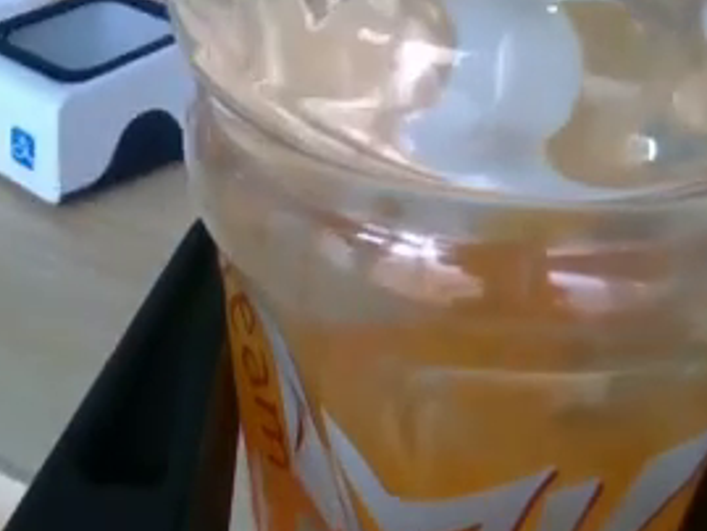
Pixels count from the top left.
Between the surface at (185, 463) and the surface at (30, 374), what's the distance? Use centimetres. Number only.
24.1
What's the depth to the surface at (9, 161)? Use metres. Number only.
0.405
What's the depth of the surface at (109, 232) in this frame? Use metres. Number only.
0.384
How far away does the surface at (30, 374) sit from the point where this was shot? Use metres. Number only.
0.302
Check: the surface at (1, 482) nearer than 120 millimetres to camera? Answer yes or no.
no
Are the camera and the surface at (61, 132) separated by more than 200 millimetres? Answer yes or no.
yes
